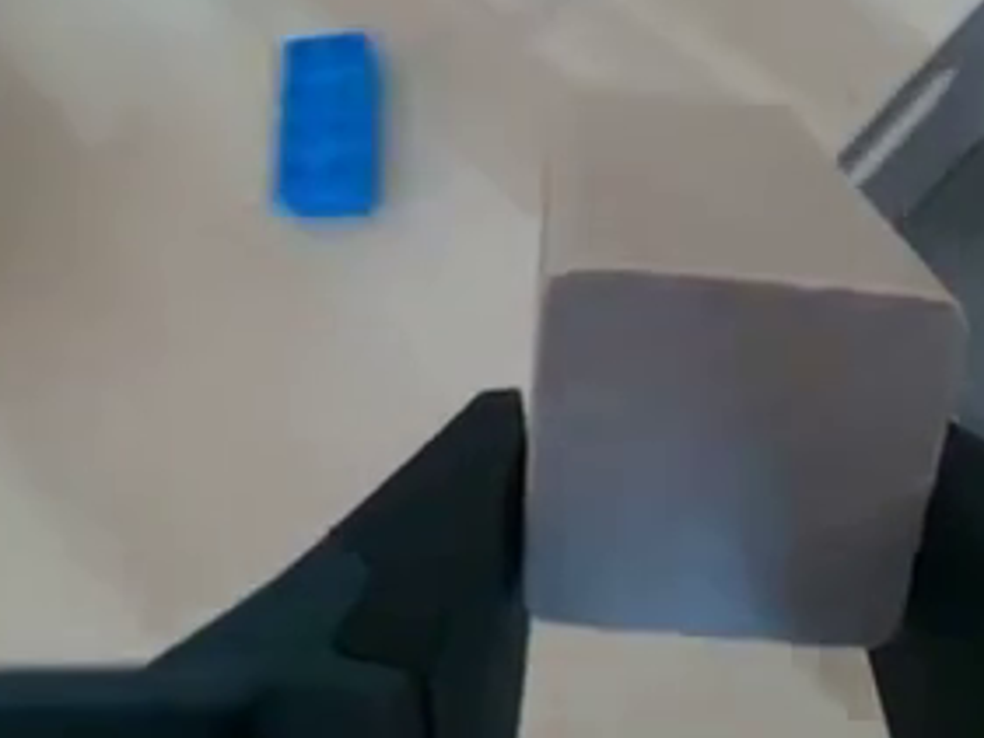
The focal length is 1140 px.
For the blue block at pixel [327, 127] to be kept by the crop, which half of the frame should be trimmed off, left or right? right
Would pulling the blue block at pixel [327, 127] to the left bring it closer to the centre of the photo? no
